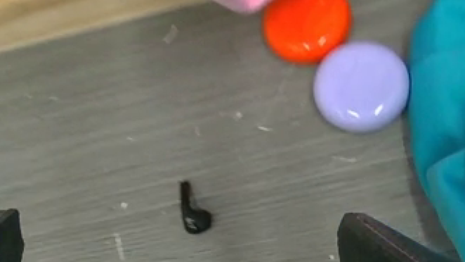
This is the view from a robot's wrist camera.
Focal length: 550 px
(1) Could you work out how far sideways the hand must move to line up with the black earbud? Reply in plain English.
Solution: Best guess: 0.7 cm right.
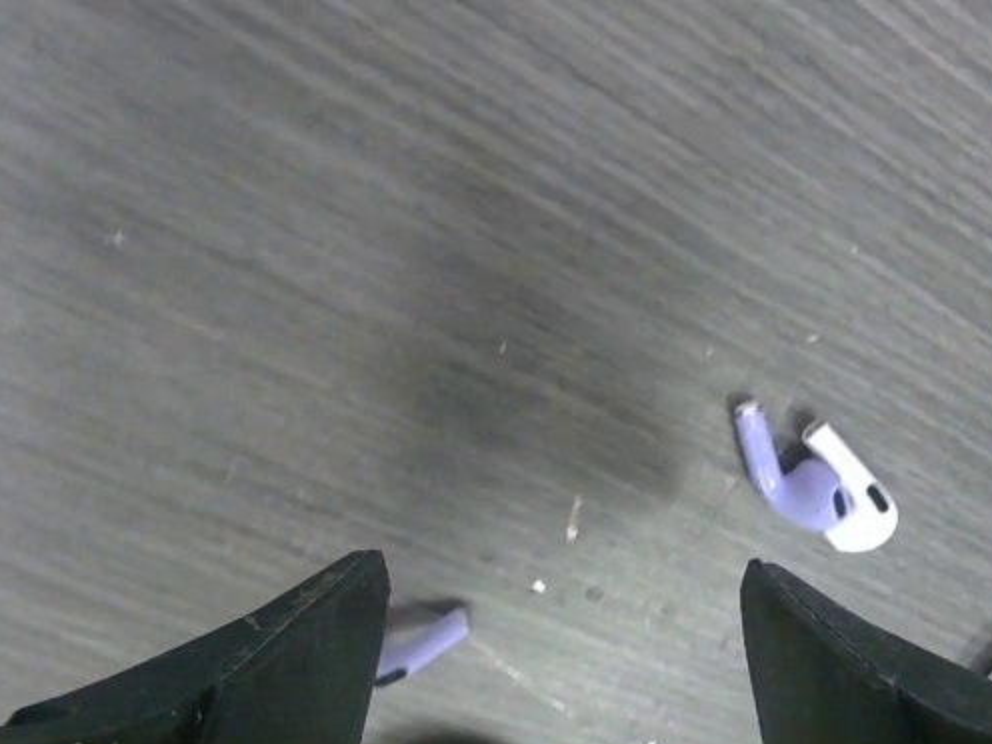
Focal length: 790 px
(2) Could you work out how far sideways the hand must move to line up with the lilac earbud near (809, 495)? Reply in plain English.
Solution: Best guess: 5.2 cm right.
